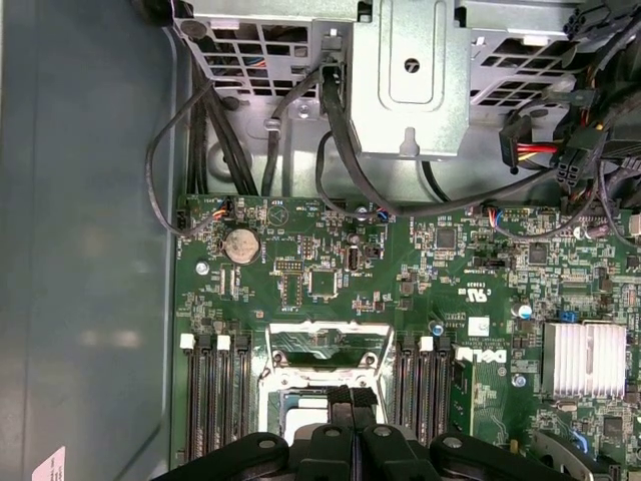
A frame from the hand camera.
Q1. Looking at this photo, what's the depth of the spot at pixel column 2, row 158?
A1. around 4.1 in

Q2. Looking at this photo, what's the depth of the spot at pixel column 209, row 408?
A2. around 9.2 in

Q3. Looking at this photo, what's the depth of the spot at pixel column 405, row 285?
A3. around 9.4 in

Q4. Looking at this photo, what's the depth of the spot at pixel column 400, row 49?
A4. around 6.2 in

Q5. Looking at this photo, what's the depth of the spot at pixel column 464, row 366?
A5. around 8.6 in

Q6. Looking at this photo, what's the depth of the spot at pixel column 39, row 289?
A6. around 4.7 in

